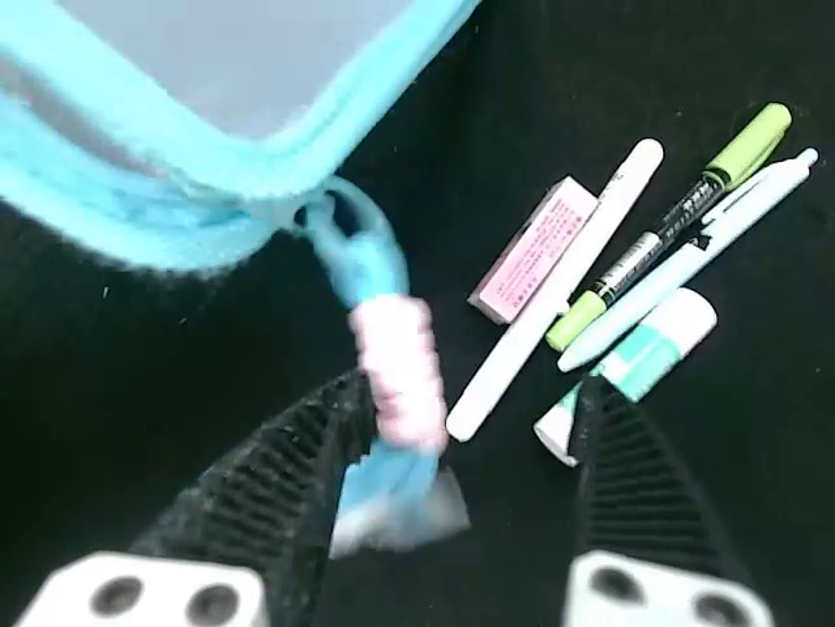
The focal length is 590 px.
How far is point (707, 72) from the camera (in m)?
0.255
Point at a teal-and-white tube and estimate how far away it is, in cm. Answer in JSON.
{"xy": [625, 371], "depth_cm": 22.4}
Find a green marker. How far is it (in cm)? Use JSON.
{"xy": [666, 237], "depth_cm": 24.1}
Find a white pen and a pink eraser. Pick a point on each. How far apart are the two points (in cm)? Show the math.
White pen: pixel (560, 301), depth ≈ 23.2 cm
Pink eraser: pixel (527, 250), depth ≈ 22.5 cm
Offset across the image ≈ 2.4 cm
Depth offset = 23.2 - 22.5 = 0.7 cm
Total distance = √(offset across the image² + depth offset²) = √(2.4² + 0.7²) = 2.5 cm
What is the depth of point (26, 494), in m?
0.209
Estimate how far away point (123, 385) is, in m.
0.215
